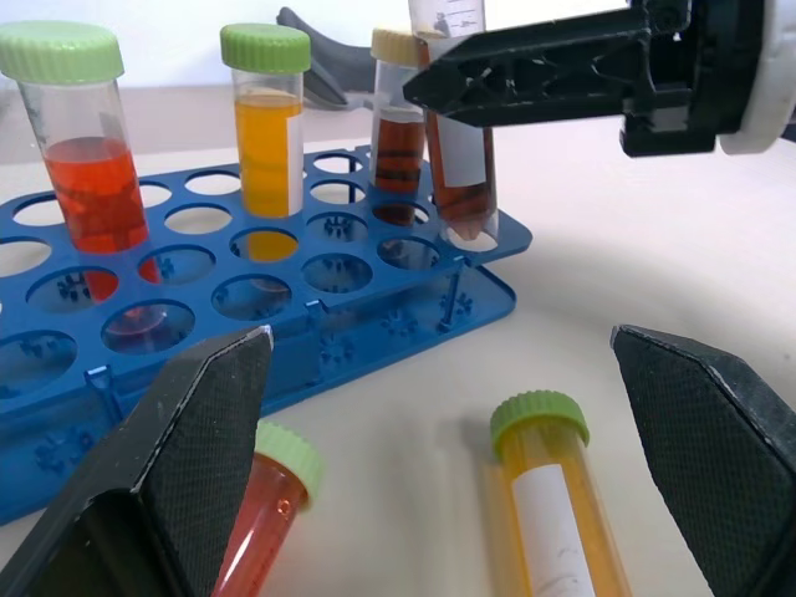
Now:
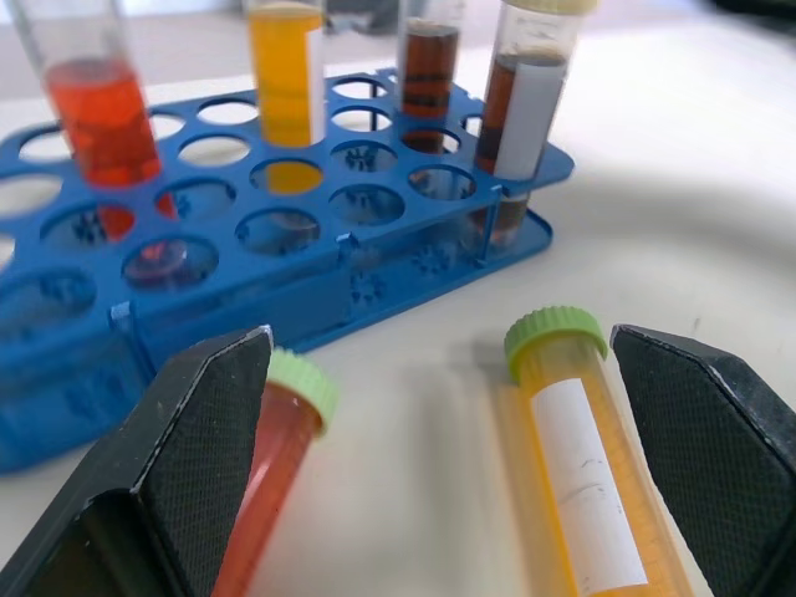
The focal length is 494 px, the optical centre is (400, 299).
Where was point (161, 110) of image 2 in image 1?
[150, 180]
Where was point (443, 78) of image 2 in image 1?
[414, 156]
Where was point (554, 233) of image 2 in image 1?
[517, 300]
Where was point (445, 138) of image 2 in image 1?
[415, 211]
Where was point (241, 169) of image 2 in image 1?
[222, 237]
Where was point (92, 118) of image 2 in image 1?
[85, 190]
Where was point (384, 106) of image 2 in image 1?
[359, 180]
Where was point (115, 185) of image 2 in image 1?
[101, 250]
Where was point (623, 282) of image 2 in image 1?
[581, 346]
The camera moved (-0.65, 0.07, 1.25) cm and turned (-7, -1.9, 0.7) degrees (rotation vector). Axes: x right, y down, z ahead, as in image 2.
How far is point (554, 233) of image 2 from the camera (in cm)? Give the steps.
Match in image 1: (517, 300)
Lens distortion: small
With the camera's turn undone = (517, 300) rotated by (7, 1.9, -0.7) degrees = (535, 238)
Shift in x = 535 − 554 = -19 px
Pixels from centre = 535 − 400 = 135 px
Depth = (focal length × move right − pixels from centre × move ahead) / shift = (494 × (-0.65) − 135 × 1.25) / (-19) = (-321.1 − 168.75) / (-19) = -489.85 / (-19) = 25.8 cm
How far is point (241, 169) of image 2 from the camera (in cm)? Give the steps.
Match in image 1: (222, 237)
Lens distortion: small
With the camera's turn undone = (222, 237) rotated by (7, 1.9, -0.7) degrees = (235, 178)
Shift in y = 178 − 169 = 9 px, too small to triangulate
Estimated depth ≈ 19.9 cm
